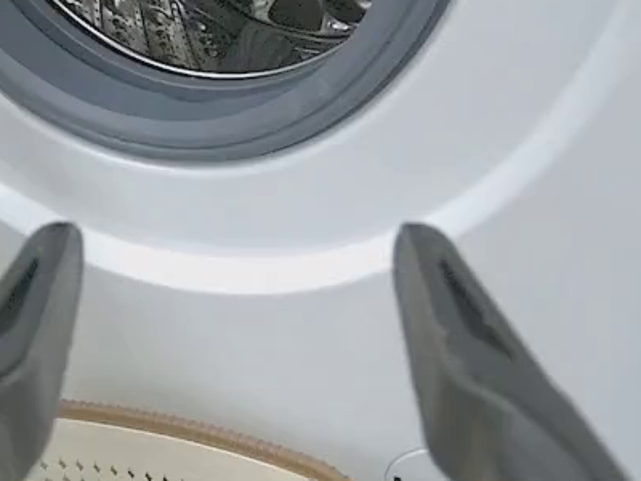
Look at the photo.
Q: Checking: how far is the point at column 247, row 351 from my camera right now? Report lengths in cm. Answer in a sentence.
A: Its depth is about 49.7 centimetres.
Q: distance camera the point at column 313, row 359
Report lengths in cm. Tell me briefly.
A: Maybe 48.3 centimetres.
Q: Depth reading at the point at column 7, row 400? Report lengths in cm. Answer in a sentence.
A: The depth is 8.2 centimetres.
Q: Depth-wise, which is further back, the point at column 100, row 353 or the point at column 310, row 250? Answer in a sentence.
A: That's the point at column 100, row 353.
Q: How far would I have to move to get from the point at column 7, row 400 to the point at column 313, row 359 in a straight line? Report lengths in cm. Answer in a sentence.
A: I'd say 40.6 centimetres.
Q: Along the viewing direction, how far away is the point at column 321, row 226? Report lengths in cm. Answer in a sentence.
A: The point at column 321, row 226 sits about 44.1 centimetres away.
